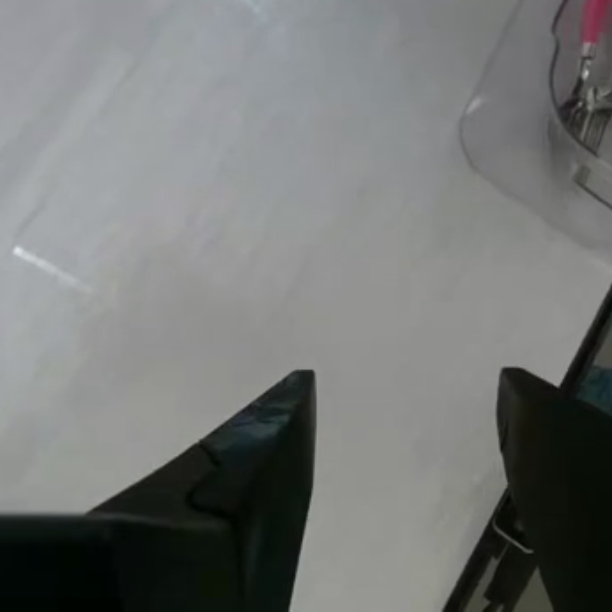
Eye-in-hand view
Prompt: Compared with the jaws, is the pink handle at (595, 13) on the left or the right?
Response: right

Prompt: How much approach distance remains between the fingertips and the pink handle at (595, 13) (millimeters)? Number only.
Response: 345

Prompt: What is the up/down distance the TCP must travel in the tool frame to align with the pink handle at (595, 13) (millimeters)? Number only. Positive means up.
Response: 108

